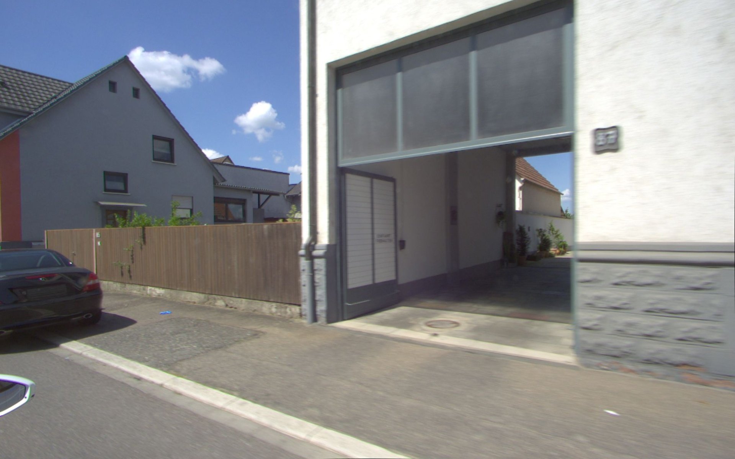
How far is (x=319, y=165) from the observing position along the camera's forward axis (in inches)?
240

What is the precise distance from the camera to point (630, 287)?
3.73m

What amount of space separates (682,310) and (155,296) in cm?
948

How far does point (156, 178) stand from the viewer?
63.8 ft

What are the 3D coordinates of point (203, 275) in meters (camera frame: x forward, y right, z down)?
(7.91, -3.46, 0.80)

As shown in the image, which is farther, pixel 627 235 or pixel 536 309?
pixel 536 309

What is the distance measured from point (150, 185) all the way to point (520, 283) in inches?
715

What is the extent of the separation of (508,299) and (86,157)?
18.8 m

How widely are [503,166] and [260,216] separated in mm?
21850

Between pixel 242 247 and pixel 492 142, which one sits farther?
pixel 242 247

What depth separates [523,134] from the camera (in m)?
4.55

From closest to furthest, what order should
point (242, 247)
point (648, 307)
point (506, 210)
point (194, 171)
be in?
point (648, 307) < point (242, 247) < point (506, 210) < point (194, 171)

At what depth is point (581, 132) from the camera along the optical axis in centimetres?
406

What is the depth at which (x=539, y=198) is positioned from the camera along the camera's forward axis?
19068 mm

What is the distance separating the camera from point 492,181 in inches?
499

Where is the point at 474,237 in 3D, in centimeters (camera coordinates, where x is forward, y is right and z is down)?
(1145, 325, 2)

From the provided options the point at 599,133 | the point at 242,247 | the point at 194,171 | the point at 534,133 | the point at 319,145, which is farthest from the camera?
the point at 194,171

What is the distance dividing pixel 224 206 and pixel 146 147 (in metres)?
8.67

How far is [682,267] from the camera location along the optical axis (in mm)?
3529

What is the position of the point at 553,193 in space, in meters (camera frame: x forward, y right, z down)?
(21.86, 10.81, -2.40)

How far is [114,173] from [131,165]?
0.85 m

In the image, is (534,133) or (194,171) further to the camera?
(194,171)

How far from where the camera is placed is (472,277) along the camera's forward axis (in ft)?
36.3
